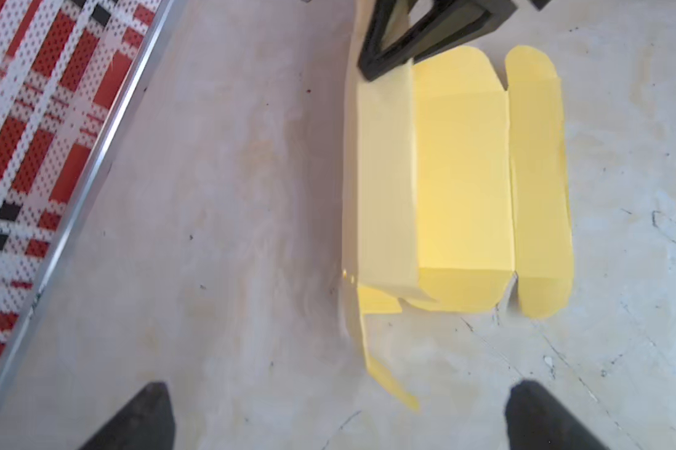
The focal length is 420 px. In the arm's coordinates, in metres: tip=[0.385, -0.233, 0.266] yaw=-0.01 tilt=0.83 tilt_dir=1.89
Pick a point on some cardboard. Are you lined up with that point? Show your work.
Cardboard: at (457, 211)
Where the gripper would land, going straight down: (444, 339)
Gap right in the image ≈ 0.018 m
Gap up in the image ≈ 0.089 m
Image right, in the arm's axes = (cos(yaw), sin(yaw)) = (cos(-0.01), sin(-0.01)) = (1.000, -0.010)
Image up, in the arm's axes = (-sin(yaw), cos(yaw)) = (0.010, 1.000)
Move = gap right × image right + gap up × image up = 0.018 × (1.000, -0.010) + 0.089 × (0.010, 1.000) = (0.019, 0.089) m
Goal = tip + move = (0.385, -0.233) + (0.019, 0.089) = (0.404, -0.144) m
Distance to move = √(0.019² + 0.089²) = 0.091 m
Lined up (within 0.02 m)? 0.091 ≥ 0.02, so no
